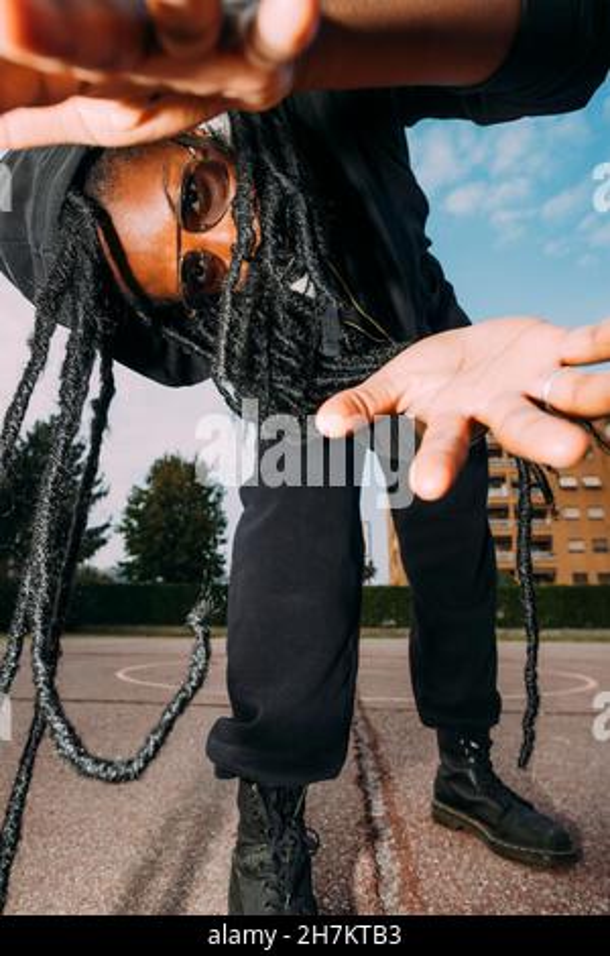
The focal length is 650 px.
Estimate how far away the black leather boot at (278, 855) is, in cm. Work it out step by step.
Edge pixels: (273, 787), (273, 915)
Physical size ~ 21.4 cm
Size in the image = 915 - 787 = 128 px
Depth = focal length * physical size / size in the image = 650 * 21.4 / 128 = 108.7 cm
